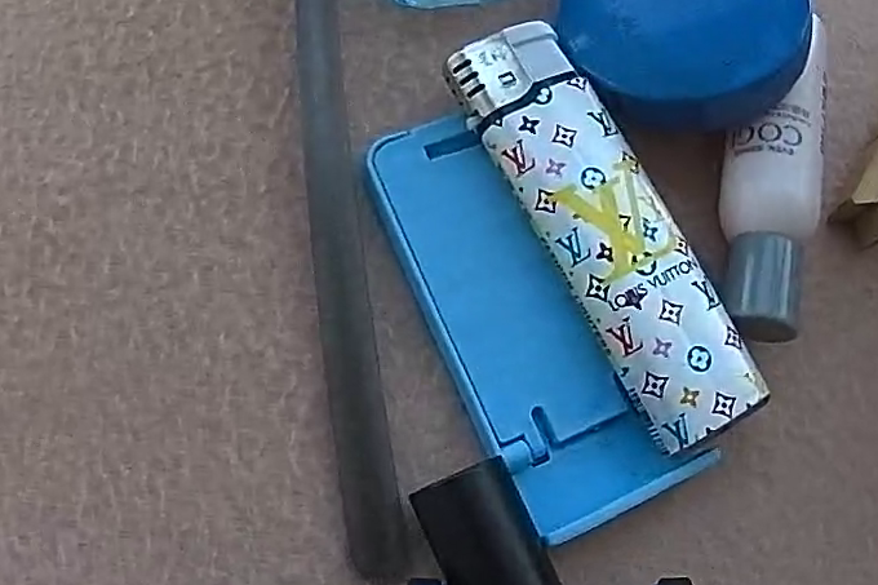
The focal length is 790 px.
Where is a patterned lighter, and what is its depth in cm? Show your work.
Position in the image: (641, 287)
Opposite edges: (553, 261), (660, 199)
Size in pixels = sqrt((660 - 553)^2 + (261 - 199)^2) = 124 px
Real size: about 2.2 cm
Distance = focal length * real size / size in pixels = 790 * 2.2 / 124 = 14.0 cm
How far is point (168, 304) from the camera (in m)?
0.122
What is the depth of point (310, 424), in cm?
12.5
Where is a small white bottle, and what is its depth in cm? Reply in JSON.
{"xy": [770, 204], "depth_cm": 13.8}
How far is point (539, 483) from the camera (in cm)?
13.0
